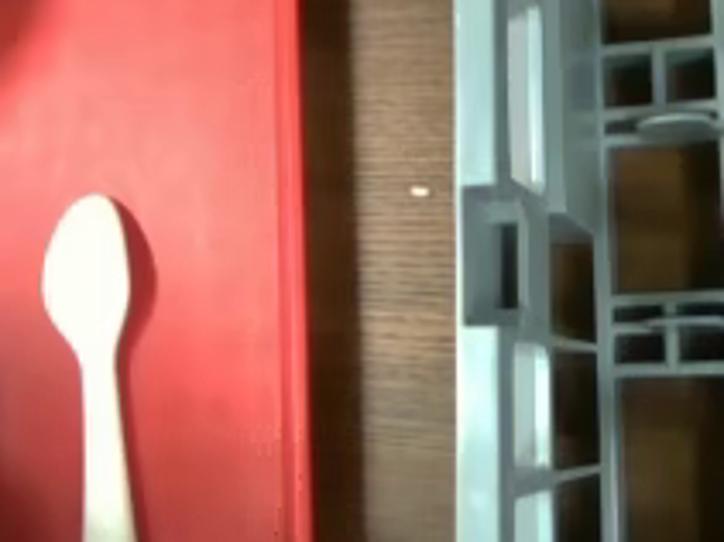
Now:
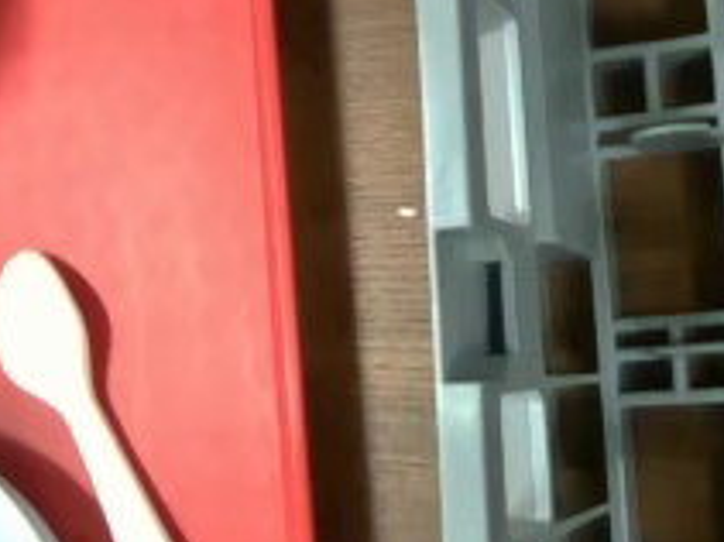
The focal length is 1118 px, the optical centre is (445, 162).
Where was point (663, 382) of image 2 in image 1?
[656, 354]
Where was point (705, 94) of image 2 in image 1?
[706, 90]
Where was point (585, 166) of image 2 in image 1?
[592, 152]
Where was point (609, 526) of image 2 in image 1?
[598, 485]
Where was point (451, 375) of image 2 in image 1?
[469, 320]
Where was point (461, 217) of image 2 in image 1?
[486, 177]
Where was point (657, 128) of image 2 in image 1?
[661, 117]
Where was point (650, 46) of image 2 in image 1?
[657, 44]
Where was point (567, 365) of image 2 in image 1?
[567, 333]
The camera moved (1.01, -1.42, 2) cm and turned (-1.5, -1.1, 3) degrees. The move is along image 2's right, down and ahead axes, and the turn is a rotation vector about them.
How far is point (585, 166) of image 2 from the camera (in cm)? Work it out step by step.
In image 1: (592, 152)
Lens distortion: small
Corrected for the turn = (592, 152) rotated by (1.5, 1.1, -3) degrees = (612, 114)
Disparity in y = 114 - 166 = -52 px
Pixels from centre = 114 - 162 = -48 px
Depth = (focal length × move down - pixels from centre × move ahead) / disparity = (1118 × (-1.42) - (-48) × 2) / (-52) = (-1587.56 - (-96)) / (-52) = -1491.56 / (-52) = 28.7 cm
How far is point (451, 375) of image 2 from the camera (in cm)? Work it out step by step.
In image 1: (469, 320)
Lens distortion: small
Corrected for the turn = (469, 320) rotated by (1.5, 1.1, -3) degrees = (498, 288)
Disparity in y = 288 - 375 = -87 px
Pixels from centre = 288 - 162 = 126 px
Depth = (focal length × move down - pixels from centre × move ahead) / disparity = (1118 × (-1.42) - 126 × 2) / (-87) = (-1587.56 - 252) / (-87) = -1839.56 / (-87) = 21.1 cm
